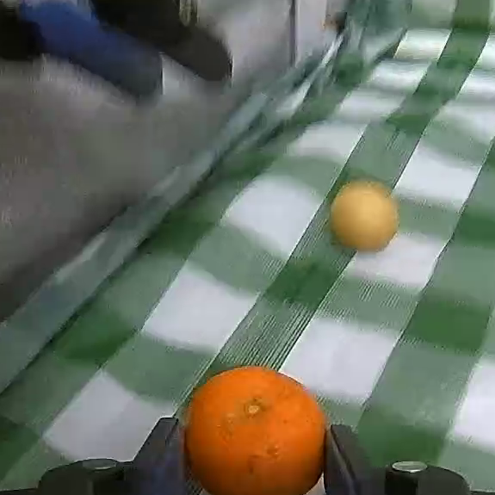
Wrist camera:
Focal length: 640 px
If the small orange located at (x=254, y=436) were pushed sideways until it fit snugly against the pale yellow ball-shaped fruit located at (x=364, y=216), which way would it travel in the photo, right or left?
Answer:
right
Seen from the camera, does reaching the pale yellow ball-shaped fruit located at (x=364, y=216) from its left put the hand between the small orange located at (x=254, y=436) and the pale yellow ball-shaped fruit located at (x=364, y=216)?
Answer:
yes
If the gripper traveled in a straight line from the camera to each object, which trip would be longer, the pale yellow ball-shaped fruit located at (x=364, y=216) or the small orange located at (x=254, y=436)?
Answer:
the pale yellow ball-shaped fruit
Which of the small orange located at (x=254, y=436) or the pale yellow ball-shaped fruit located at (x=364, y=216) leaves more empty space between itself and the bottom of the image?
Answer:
the pale yellow ball-shaped fruit
